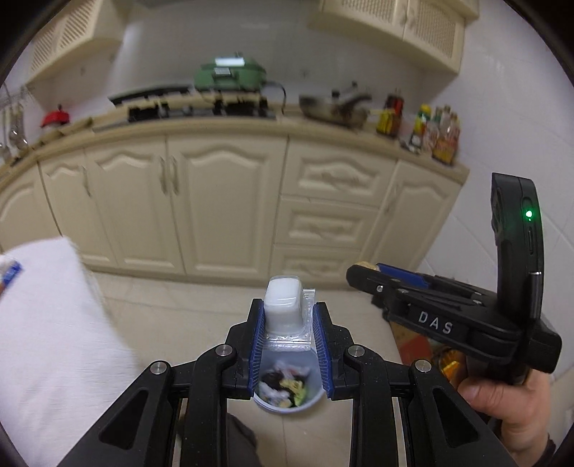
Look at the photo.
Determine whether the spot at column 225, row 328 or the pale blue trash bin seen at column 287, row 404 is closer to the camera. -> The pale blue trash bin seen at column 287, row 404, by the look of it.
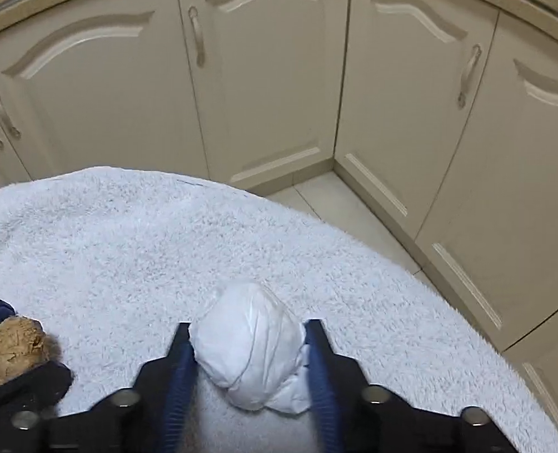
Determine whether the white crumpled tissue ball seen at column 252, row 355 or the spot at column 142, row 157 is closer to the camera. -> The white crumpled tissue ball seen at column 252, row 355, by the look of it.
